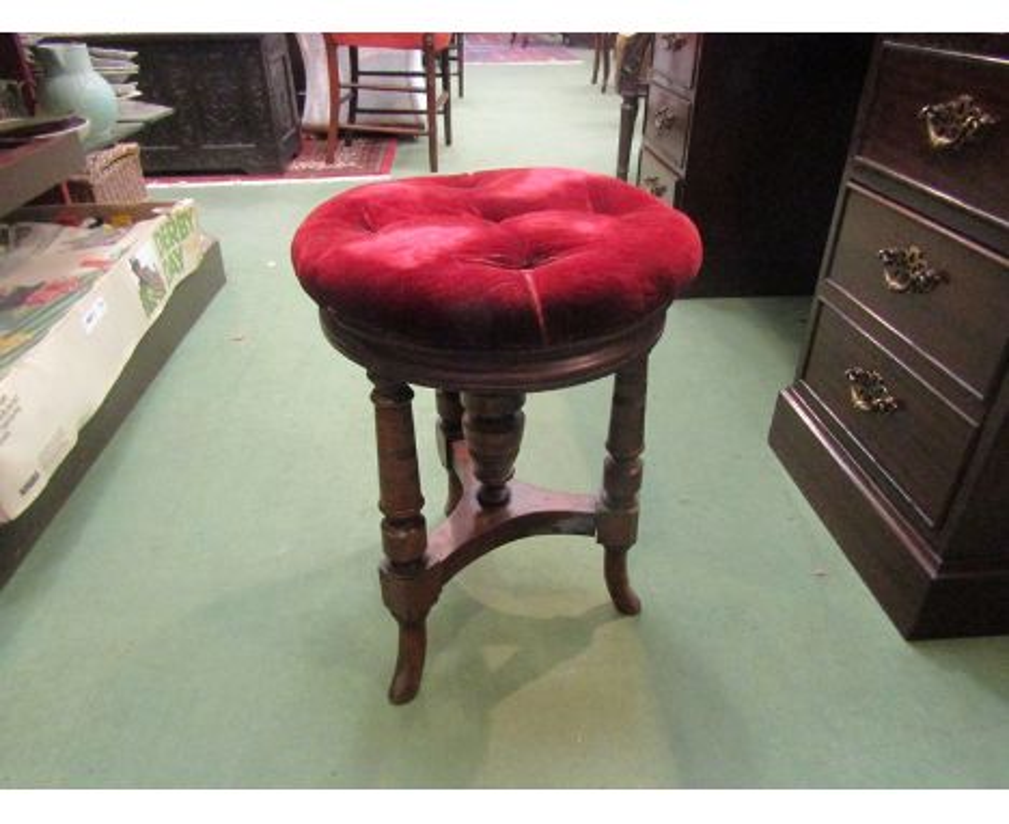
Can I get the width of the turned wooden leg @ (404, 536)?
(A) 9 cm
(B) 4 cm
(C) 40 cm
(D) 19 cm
B
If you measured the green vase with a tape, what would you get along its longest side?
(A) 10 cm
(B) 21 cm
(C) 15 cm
B
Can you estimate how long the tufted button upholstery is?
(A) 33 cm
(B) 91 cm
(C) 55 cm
A
